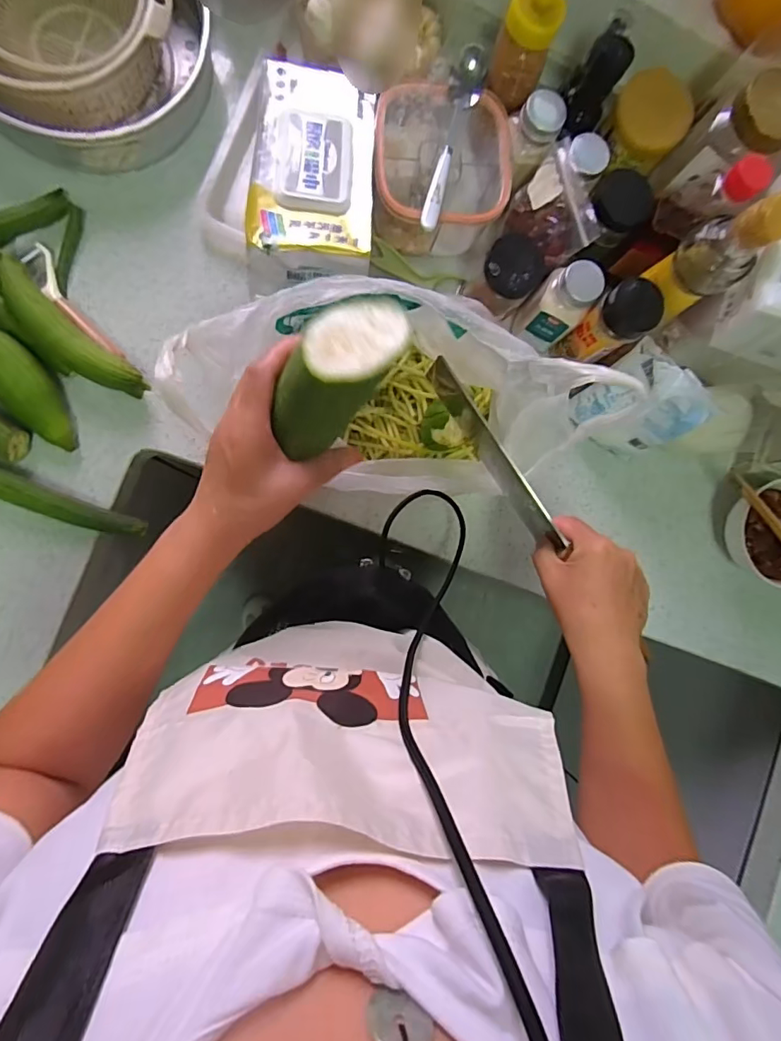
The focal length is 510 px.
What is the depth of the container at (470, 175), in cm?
54.5
